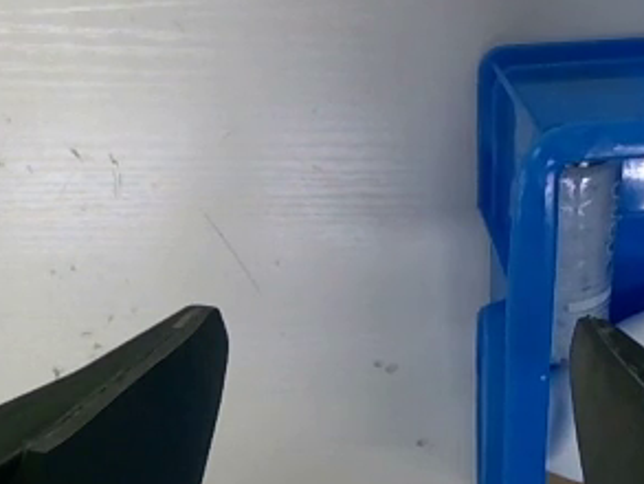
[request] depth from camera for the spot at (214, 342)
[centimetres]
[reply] 15 centimetres.
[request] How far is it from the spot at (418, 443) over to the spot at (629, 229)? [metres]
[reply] 0.12 metres.
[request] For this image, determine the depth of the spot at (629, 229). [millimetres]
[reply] 293 millimetres.
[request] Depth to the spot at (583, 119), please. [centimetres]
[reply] 20 centimetres.
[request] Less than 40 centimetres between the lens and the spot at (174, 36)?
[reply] Yes.
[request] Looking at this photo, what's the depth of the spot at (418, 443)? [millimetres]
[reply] 340 millimetres.
